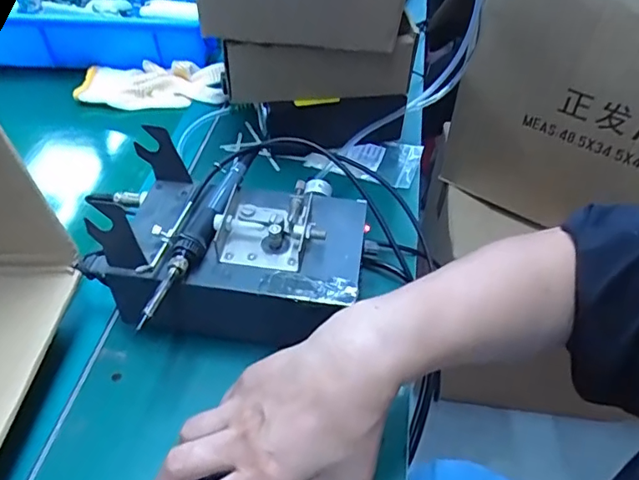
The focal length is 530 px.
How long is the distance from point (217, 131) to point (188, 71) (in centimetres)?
14.5

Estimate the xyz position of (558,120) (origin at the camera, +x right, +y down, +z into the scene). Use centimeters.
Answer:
(36.5, -18.2, 81.4)

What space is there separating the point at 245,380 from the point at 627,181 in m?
0.717

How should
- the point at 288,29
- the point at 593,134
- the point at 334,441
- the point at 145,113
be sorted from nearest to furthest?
1. the point at 334,441
2. the point at 288,29
3. the point at 145,113
4. the point at 593,134

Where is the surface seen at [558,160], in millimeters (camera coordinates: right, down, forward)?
(379, -126, 844)

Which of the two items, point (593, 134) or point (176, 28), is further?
point (593, 134)

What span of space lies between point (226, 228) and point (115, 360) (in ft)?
0.454

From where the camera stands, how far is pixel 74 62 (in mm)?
722

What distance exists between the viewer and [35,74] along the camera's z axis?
68.1 centimetres

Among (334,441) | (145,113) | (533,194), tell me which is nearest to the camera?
(334,441)

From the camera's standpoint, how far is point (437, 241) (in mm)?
1176

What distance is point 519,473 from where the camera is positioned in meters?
1.098

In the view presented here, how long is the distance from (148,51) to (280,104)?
25.5 cm

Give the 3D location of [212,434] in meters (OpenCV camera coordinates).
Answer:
(-0.064, 0.115, 0.316)

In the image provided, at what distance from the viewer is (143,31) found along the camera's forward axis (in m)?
0.687

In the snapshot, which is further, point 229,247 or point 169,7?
point 169,7

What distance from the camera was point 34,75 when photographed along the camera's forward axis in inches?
26.70

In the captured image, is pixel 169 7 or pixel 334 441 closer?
pixel 334 441

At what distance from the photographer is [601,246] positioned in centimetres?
33.7

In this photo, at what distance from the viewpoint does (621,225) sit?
13.04 inches

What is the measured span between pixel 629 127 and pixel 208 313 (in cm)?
66.0

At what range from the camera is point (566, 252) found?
36.5 centimetres

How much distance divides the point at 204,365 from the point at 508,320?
0.232 m
